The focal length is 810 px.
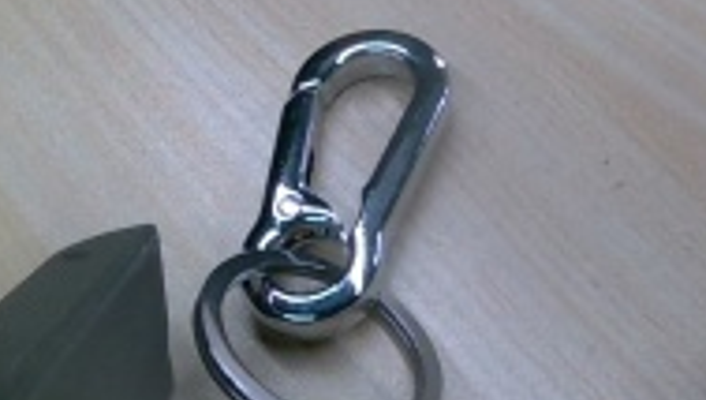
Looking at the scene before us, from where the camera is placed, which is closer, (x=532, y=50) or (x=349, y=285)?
(x=349, y=285)

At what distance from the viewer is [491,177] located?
0.116 metres

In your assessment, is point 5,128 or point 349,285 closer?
point 349,285

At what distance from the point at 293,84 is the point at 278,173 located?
0.052 ft

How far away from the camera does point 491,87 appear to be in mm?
124

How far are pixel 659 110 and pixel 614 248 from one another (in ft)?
0.082

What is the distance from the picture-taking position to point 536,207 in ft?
0.372

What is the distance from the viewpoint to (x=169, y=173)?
12.1cm

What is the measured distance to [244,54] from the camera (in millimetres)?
131

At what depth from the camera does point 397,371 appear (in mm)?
103

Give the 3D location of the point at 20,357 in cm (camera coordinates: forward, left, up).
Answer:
(6.6, 2.6, -1.3)

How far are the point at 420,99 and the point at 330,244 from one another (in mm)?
25

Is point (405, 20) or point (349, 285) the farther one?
point (405, 20)

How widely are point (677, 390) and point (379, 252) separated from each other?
0.138 ft

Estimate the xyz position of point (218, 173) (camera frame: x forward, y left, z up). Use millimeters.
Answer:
(120, 19, 4)

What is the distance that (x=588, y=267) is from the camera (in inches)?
4.26

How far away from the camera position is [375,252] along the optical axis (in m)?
0.106
